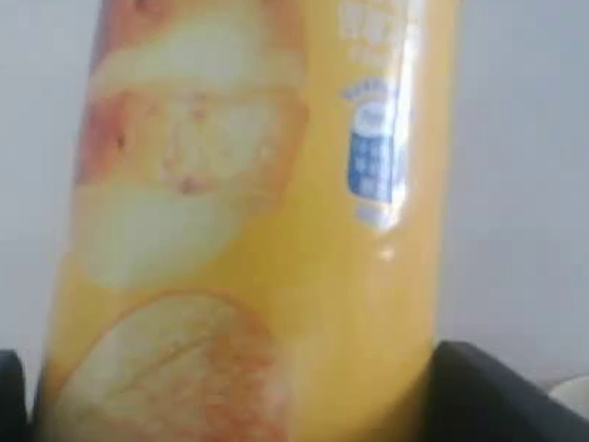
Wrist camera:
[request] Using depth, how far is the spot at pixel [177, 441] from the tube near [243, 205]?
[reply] approximately 0.032 m
